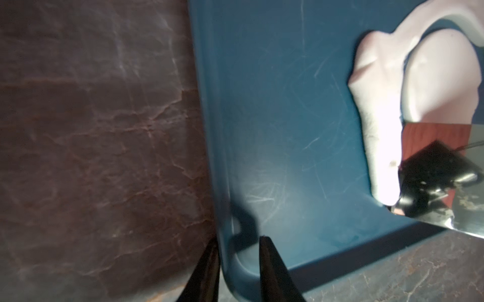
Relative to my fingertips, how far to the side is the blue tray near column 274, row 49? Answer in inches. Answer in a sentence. The left/right displacement of the blue tray near column 274, row 49 relative to the tool tip is 0.7 in right.
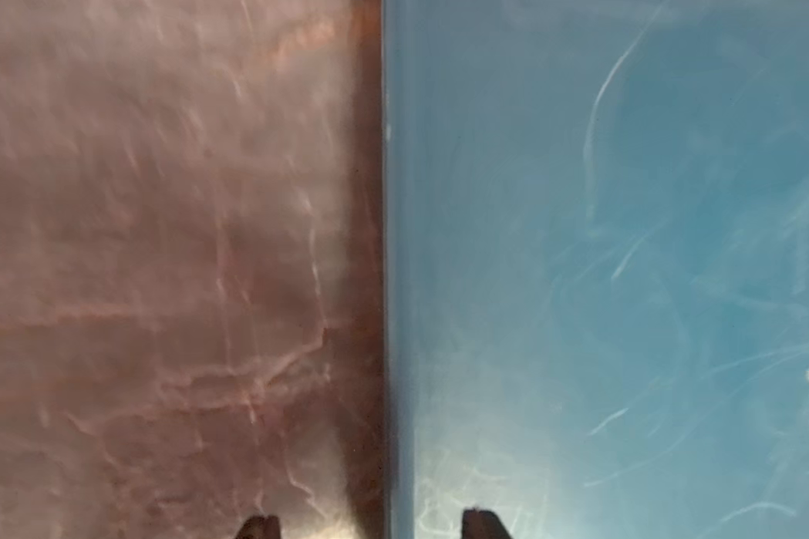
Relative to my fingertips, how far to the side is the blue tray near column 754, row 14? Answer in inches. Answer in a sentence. The left/right displacement of the blue tray near column 754, row 14 relative to the tool tip is 4.3 in right.
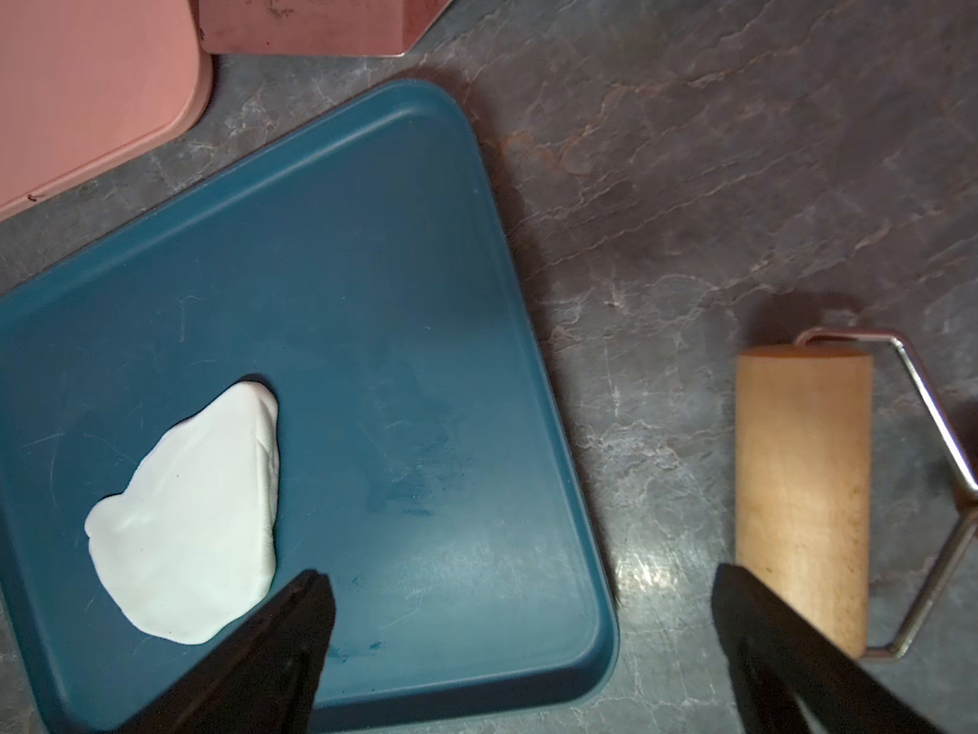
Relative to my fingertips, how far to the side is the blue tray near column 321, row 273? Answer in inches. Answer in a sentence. The left/right displacement of the blue tray near column 321, row 273 relative to the tool tip is 3.9 in left.
